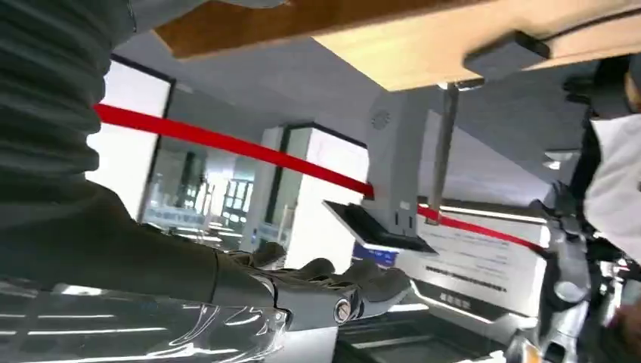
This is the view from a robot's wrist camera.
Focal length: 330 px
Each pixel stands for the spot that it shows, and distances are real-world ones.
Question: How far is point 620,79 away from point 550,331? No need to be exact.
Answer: 124 cm

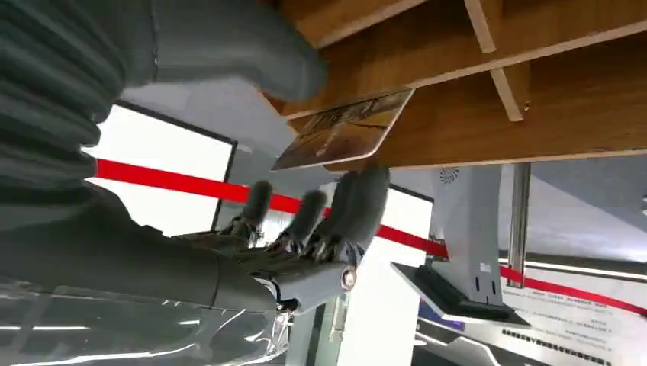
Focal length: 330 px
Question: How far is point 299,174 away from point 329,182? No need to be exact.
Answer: 42 cm

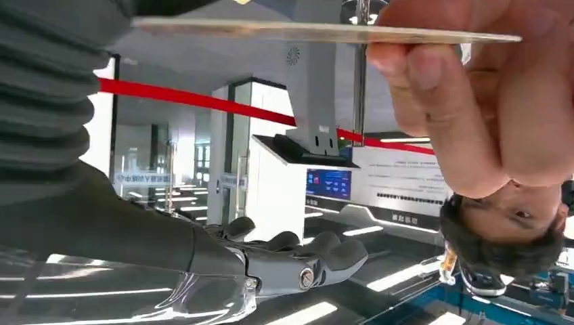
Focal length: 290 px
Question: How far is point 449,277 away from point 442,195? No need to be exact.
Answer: 616 cm

